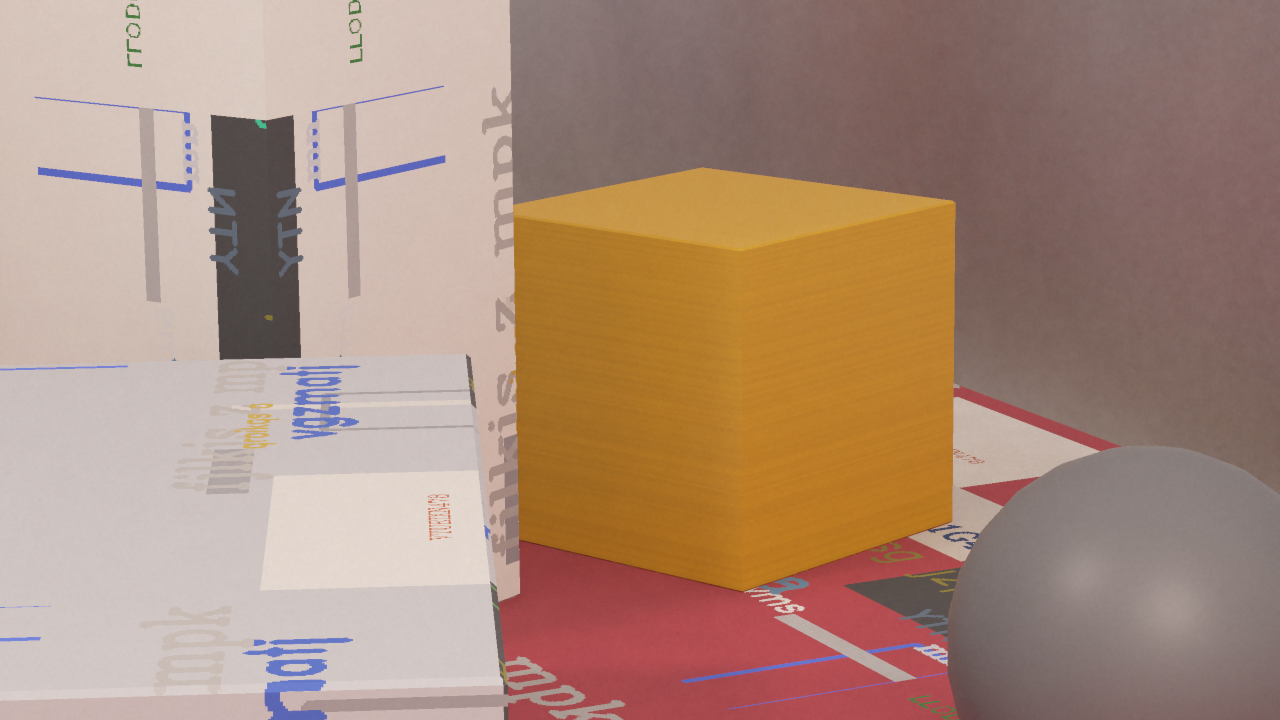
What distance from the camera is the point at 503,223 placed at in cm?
61.9

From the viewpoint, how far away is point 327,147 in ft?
1.895

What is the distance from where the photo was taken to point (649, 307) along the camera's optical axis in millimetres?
641

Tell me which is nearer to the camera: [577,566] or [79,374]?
[79,374]

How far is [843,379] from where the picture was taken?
25.63 inches

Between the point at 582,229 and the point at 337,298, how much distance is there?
7.7cm

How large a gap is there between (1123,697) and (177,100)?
19.0 centimetres

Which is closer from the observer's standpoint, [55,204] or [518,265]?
[55,204]

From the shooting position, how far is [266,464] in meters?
0.486

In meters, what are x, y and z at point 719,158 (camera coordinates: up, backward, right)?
(0.057, -1.013, 0.023)

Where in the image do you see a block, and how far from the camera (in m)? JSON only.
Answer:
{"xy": [733, 373], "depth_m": 0.630}

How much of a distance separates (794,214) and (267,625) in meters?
0.262

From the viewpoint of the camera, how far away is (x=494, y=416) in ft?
2.045

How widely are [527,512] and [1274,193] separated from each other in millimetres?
202

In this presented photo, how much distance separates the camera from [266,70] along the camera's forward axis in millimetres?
563

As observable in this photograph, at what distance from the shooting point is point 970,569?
19.76 inches

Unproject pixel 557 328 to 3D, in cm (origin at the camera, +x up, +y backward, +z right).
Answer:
(0.6, -65.7, -1.5)
